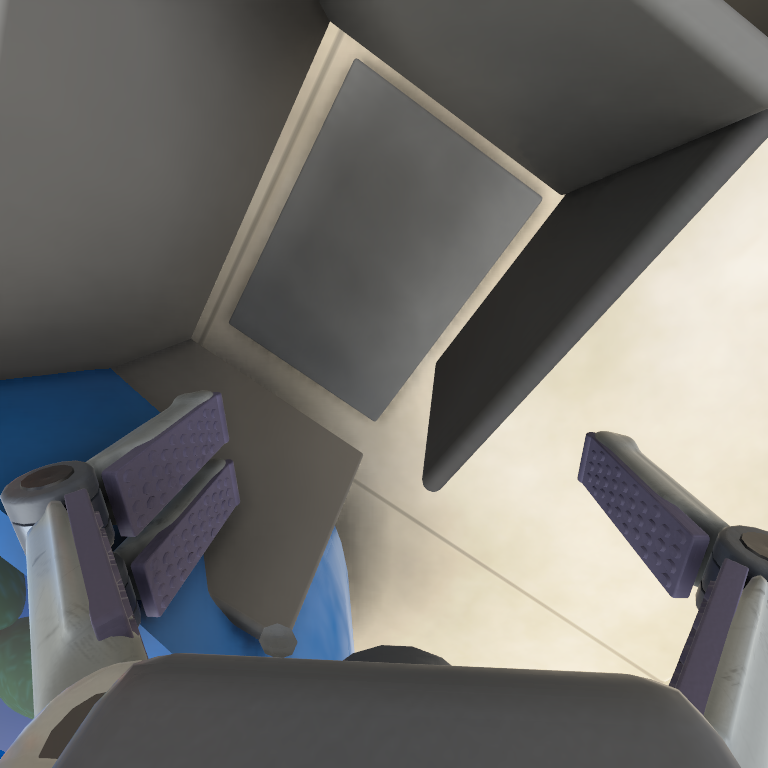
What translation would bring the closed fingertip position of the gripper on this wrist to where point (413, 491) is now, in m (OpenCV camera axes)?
(0.018, 0.064, 0.176)

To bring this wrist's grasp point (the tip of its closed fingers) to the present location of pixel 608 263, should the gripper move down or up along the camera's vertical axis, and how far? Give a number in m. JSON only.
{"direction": "up", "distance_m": 0.049}

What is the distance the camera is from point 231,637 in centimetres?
11.8

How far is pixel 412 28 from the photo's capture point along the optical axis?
11.4cm

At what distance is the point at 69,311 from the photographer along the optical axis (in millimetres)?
129

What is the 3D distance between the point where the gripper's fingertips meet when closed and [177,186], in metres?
0.127

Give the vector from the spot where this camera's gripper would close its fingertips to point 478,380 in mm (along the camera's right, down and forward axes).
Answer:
(22, -25, -19)

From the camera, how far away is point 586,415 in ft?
0.859

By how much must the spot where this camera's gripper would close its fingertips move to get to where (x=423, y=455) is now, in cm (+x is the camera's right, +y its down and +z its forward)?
(2.5, 3.2, 16.3)

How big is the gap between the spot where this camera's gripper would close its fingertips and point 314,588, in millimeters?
102

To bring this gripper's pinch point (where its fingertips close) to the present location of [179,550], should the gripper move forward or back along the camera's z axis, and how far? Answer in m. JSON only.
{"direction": "back", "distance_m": 0.027}

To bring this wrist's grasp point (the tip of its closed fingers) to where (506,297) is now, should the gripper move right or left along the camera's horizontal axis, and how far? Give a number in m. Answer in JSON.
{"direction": "right", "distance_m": 0.041}

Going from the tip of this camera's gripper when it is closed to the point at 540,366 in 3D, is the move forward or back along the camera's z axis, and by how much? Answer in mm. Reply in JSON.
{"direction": "back", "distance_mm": 46}

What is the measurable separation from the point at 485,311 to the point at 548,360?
8.6cm

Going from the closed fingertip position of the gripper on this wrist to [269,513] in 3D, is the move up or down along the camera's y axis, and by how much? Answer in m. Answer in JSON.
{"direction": "down", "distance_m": 0.030}

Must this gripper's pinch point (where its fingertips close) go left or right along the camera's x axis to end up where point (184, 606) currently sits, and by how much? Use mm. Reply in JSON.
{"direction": "left", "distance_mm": 64}

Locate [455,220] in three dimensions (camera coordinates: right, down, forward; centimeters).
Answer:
(4.3, -9.8, 22.5)

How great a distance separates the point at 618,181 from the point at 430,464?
0.318 ft

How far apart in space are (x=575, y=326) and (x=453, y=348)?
10.0 cm

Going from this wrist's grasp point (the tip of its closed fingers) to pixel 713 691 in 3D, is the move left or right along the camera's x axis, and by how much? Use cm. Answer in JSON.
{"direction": "right", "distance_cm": 3.9}
